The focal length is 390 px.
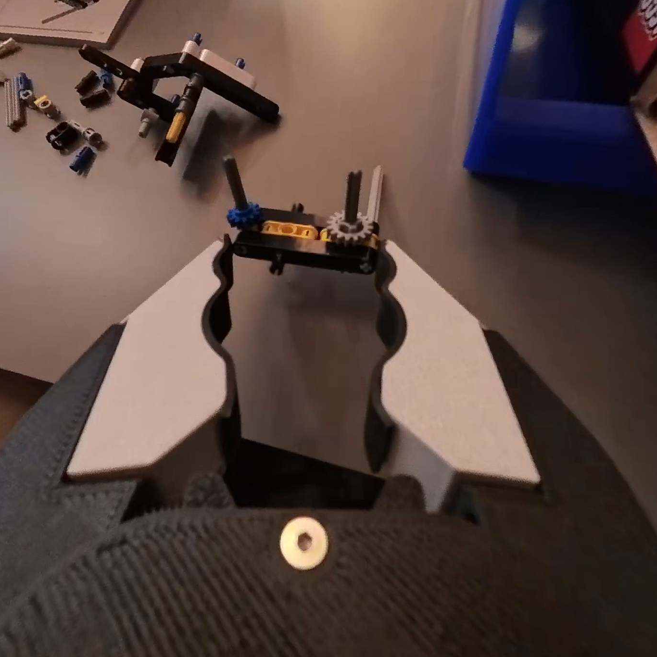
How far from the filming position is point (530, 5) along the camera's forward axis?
0.206 metres

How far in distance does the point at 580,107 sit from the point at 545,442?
120 millimetres

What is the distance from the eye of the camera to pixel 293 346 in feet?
0.543

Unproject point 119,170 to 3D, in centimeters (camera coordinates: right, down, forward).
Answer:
(-11.5, -8.7, 19.4)

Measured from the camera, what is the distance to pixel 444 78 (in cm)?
19.8

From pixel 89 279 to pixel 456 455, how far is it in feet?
0.590

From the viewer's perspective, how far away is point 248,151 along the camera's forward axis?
19.3 centimetres

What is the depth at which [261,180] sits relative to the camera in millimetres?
188

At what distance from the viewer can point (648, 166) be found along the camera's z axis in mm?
135

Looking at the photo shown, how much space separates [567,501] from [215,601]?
0.169 feet

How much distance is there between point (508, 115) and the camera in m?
0.129

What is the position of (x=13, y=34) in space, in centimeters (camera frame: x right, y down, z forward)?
(-21.3, -19.9, 22.3)

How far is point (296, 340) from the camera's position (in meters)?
0.166

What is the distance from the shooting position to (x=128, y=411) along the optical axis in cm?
7.2

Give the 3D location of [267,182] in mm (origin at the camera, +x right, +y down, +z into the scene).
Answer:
(-32, -76, 187)

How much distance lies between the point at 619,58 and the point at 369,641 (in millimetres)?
190

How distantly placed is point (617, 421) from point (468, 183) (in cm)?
11.2
